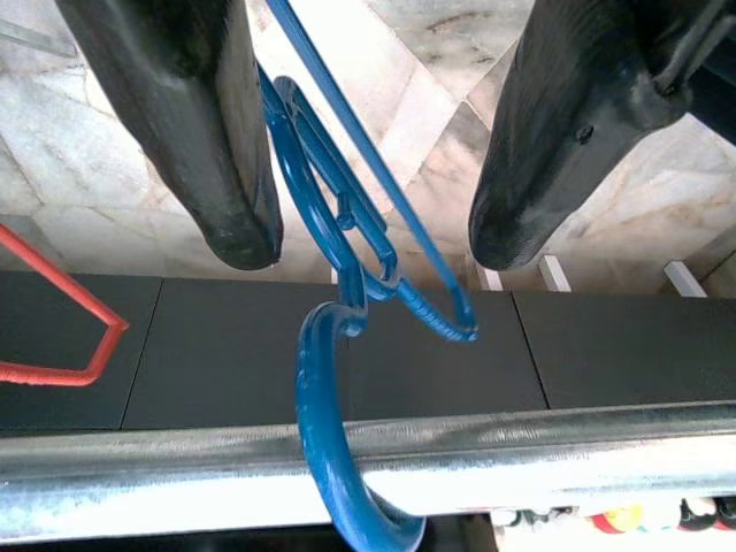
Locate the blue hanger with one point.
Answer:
(328, 380)

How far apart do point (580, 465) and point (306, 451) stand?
6.5 centimetres

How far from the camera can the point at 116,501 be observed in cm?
9.9

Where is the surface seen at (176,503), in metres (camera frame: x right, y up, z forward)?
(-0.042, -0.048, 0.098)

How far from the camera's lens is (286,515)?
0.09 m

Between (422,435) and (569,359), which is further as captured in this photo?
(569,359)

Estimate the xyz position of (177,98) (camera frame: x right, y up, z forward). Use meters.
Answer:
(-0.026, 0.024, 0.061)

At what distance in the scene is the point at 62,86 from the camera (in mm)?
819

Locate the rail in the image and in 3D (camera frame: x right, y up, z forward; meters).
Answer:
(483,460), at (0.025, -0.040, 0.103)

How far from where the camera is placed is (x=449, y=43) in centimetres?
80.0

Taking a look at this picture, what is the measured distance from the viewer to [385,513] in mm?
94

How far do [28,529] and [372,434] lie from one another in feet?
0.25

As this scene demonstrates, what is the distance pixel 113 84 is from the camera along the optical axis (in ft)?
0.20

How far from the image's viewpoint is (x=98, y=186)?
97.7 centimetres

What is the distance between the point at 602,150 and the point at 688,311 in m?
1.24

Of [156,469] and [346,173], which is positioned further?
[346,173]

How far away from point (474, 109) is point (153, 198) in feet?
2.32

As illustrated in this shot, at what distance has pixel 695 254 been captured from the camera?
1.33 meters

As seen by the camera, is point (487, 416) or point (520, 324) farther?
point (520, 324)
